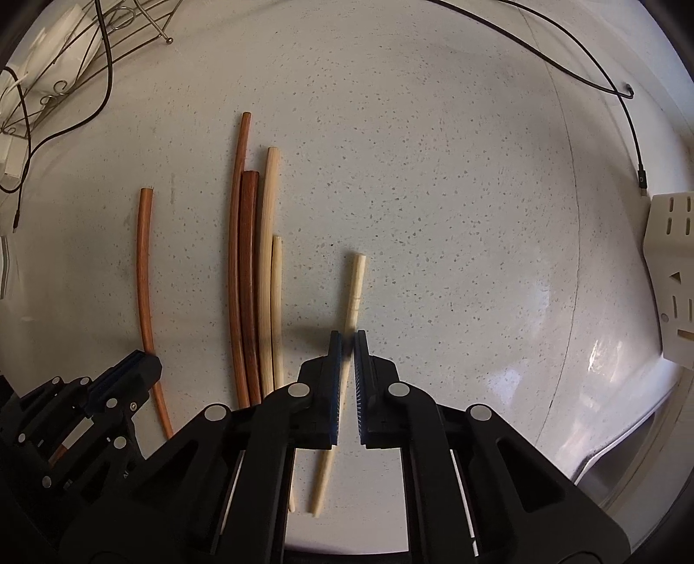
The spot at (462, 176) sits 123mm from the camera.
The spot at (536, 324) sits 130mm from the camera.
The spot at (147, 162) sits 121mm from the camera.
